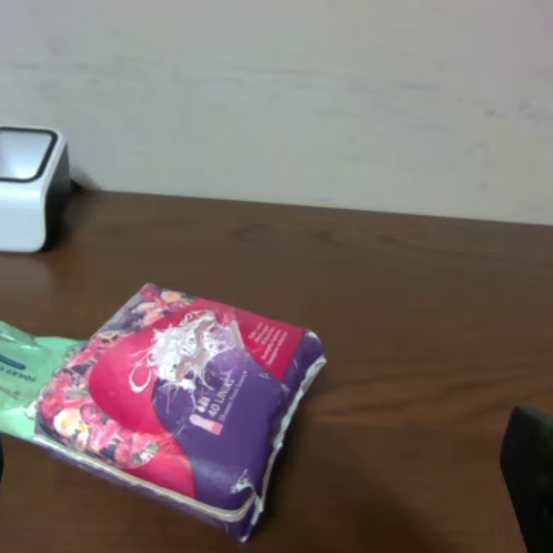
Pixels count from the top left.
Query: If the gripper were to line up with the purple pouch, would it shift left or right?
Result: left
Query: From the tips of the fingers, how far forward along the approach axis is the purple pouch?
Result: 0.123 m
